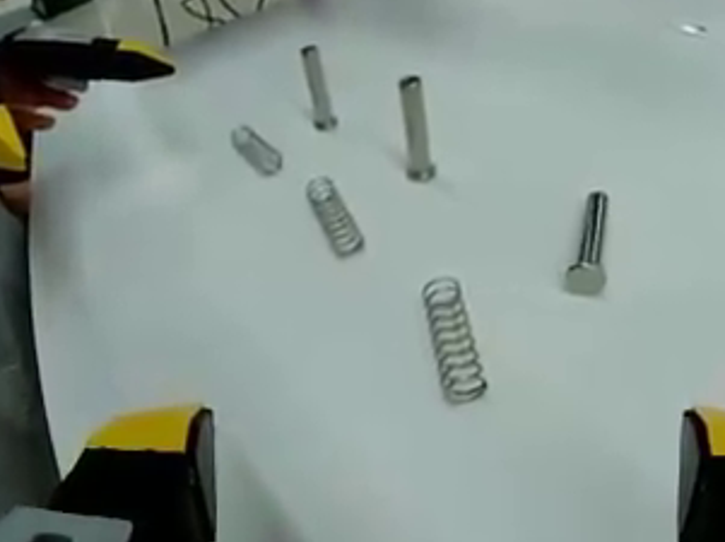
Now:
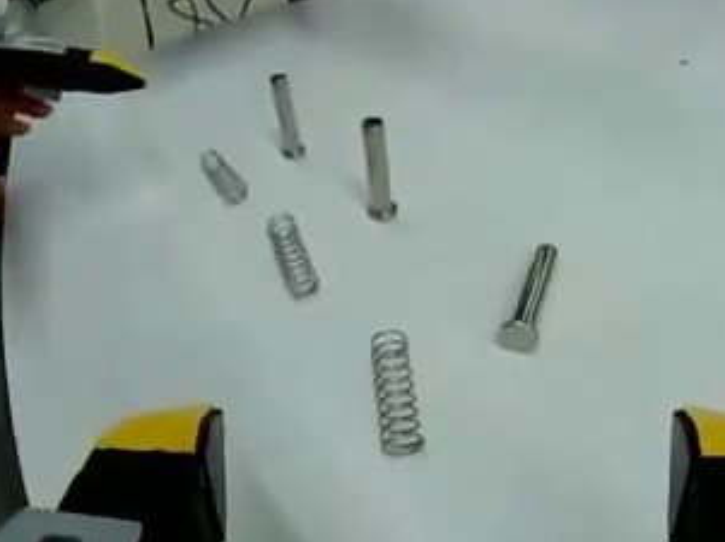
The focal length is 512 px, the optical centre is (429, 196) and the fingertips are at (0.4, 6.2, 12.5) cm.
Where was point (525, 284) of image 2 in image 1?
[583, 229]
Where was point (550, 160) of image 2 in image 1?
[585, 119]
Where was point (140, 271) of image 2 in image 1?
[177, 243]
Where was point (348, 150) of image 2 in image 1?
[381, 118]
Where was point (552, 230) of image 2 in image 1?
[598, 181]
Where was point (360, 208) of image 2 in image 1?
[398, 171]
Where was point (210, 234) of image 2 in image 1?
[246, 205]
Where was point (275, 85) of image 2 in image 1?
[306, 57]
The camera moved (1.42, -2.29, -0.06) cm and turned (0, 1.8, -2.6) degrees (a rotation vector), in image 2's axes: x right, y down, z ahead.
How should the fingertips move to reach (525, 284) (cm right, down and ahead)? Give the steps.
Same point in image 1: (583, 229)
Lens distortion: small
Corrected for the turn = (583, 229) rotated by (0, -1.8, 2.6) degrees = (564, 235)
Disparity in y = 235 − 284 = -49 px
Pixels from centre = 235 − 196 = 39 px
Depth = (focal length × move down − pixels from centre × move ahead) ÷ disparity = (512 × (-2.29) − 39 × (-0.06)) ÷ (-49) = (-1172.48 − (-2.34)) ÷ (-49) = -1170.14 ÷ (-49) = 23.9 cm
Right of the camera ≈ 4.6 cm
Down from the camera ≈ 4.2 cm
From the fingertips = (right, down, depth) − fingertips = (4.6, 4.2, 23.9) − (0.4, 6.2, 12.5) = (4.2, -2.0, 11.4) cm
Between the fingers? no
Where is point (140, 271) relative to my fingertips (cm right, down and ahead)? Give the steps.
Same point in image 1: (177, 243)
Lens distortion: too large to triangulate
Depth by eye ≈ 26.0 cm
Right of the camera ≈ -16.7 cm
Down from the camera ≈ 4.3 cm
From the fingertips = (right, down, depth) − fingertips = (-16.7, 4.3, 26.0) − (0.4, 6.2, 12.5) = (-17.1, -1.9, 13.5) cm
Between the fingers? no
